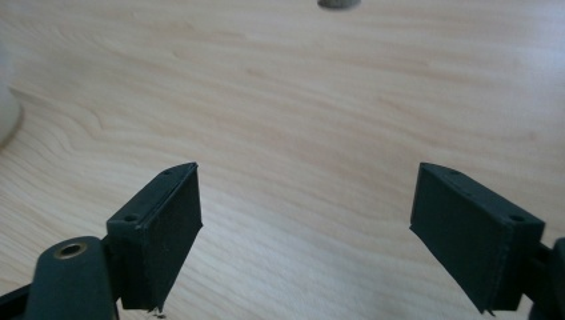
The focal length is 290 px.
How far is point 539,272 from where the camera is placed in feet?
0.21

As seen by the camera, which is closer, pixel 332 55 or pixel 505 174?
pixel 505 174

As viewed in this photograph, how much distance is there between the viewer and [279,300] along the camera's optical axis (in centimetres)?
13.4

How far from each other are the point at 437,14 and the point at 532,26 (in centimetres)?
7.7

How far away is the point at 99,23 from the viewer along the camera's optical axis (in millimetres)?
361

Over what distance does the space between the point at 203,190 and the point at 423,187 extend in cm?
12.8

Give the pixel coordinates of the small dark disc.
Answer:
(339, 4)

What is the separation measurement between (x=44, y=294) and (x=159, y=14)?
38.7cm

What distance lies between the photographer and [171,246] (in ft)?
0.25

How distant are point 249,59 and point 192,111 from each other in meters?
0.08

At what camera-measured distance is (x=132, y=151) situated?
0.21 metres

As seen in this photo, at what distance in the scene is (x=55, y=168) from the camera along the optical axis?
0.20 meters

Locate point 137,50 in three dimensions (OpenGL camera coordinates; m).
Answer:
(-0.152, 0.116, -0.303)

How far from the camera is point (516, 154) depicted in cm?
16.8

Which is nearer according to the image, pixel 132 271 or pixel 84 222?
pixel 132 271

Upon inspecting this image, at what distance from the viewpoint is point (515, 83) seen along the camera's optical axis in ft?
0.68

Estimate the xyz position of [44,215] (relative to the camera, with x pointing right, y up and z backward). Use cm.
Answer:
(-14.9, -3.5, -18.0)

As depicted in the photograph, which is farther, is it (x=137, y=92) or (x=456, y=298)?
(x=137, y=92)
